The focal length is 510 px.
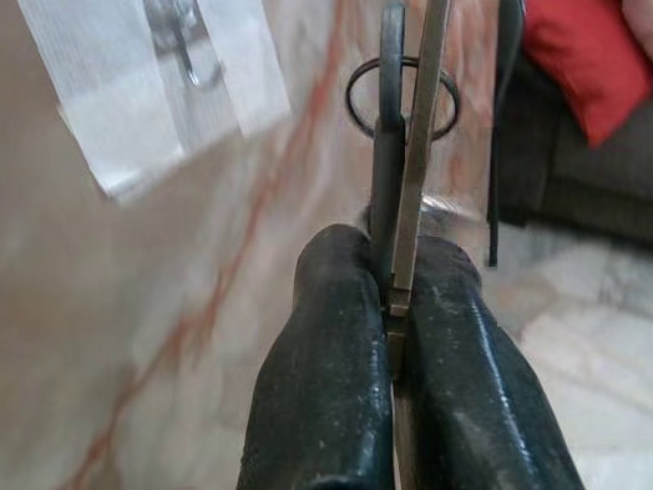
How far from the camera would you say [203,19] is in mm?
170

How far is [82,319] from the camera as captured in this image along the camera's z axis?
0.504 ft

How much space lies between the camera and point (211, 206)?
0.19 meters

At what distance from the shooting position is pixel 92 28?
0.449 ft

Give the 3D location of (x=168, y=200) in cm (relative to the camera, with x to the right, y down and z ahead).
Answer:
(-5.5, -1.6, 17.4)

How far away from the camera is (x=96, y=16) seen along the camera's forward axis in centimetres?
13.7

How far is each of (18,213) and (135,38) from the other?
0.06 metres

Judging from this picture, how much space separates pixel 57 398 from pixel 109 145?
77 millimetres

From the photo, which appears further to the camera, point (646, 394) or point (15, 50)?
point (646, 394)

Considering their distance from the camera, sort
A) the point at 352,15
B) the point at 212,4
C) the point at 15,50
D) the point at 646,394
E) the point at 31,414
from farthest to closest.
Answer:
1. the point at 646,394
2. the point at 352,15
3. the point at 212,4
4. the point at 31,414
5. the point at 15,50

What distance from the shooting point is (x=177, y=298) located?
188 millimetres

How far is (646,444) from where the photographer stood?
0.93 metres

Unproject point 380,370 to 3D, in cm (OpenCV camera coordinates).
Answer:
(0.7, 1.5, 6.1)

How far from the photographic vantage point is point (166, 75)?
161 millimetres

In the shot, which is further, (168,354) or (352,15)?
(352,15)

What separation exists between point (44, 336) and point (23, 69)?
2.85 inches

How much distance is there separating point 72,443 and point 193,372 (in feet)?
0.17
